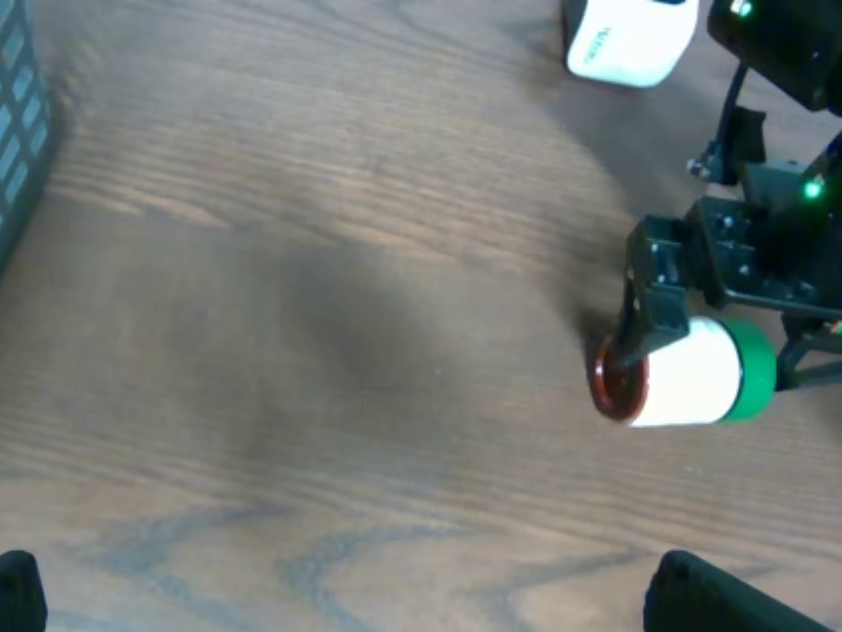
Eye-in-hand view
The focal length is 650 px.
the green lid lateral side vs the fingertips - right
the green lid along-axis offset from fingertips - 252 millimetres
